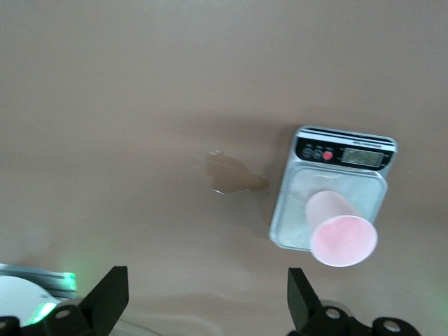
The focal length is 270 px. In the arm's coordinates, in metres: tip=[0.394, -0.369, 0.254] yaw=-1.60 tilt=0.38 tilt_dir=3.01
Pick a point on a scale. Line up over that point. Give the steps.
Scale: at (297, 210)
Going straight down, the gripper lands at: (225, 133)
Offset right in the picture ≈ 0.108 m
Offset up in the picture ≈ -0.108 m
Picture right, in the arm's axes = (cos(yaw), sin(yaw)) = (cos(-1.60), sin(-1.60)) = (-0.029, -1.000)
Picture up, in the arm's axes = (-sin(yaw), cos(yaw)) = (1.000, -0.029)
Move = offset right × picture right + offset up × picture up = 0.108 × (-0.029, -1.000) + (-0.108) × (1.000, -0.029) = (-0.111, -0.105) m
New position = tip + move = (0.394, -0.369) + (-0.111, -0.105) = (0.283, -0.474) m
Length of the move = √((-0.111)² + (-0.105)²) = 0.153 m
Lined up already (within 0.02 m)? 0.153 ≥ 0.02, so no
